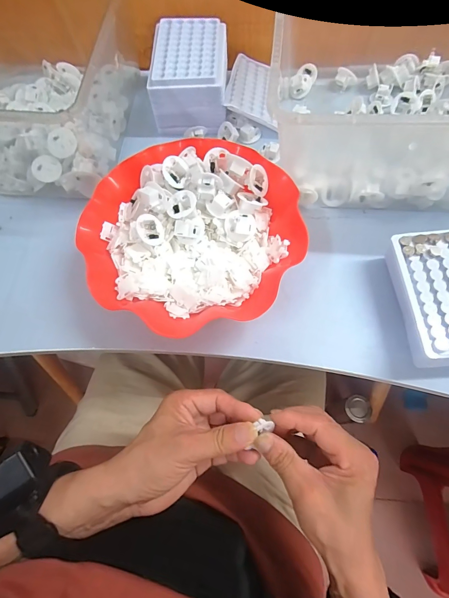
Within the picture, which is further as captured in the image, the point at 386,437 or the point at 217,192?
the point at 386,437

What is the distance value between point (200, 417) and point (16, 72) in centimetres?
60.4

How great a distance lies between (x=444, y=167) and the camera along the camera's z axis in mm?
349

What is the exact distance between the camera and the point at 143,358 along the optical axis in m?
0.46

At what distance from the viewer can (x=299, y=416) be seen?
0.871ft

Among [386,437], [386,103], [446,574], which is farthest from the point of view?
[386,437]

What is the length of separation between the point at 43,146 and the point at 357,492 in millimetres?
476

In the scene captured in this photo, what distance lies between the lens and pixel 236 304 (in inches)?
12.49

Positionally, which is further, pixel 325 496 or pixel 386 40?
pixel 386 40

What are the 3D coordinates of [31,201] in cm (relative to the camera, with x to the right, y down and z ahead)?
(-25.7, -12.9, 42.2)

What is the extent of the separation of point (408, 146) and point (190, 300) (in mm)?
317

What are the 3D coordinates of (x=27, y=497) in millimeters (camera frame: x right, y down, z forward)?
(-144, 145, 232)

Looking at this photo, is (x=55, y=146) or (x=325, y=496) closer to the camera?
(x=325, y=496)

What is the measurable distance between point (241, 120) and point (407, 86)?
0.23 meters

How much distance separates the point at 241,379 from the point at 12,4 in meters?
0.66

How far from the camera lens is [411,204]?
378 mm

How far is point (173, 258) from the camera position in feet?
1.10

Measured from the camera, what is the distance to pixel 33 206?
1.375 ft

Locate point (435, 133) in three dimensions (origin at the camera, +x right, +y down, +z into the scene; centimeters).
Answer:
(24.2, -19.0, 36.5)

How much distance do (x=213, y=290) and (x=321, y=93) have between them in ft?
1.24

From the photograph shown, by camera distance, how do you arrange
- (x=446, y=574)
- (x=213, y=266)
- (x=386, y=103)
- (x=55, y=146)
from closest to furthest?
(x=213, y=266) < (x=55, y=146) < (x=386, y=103) < (x=446, y=574)

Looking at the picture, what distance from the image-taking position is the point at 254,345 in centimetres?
33.8

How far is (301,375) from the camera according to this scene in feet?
1.48
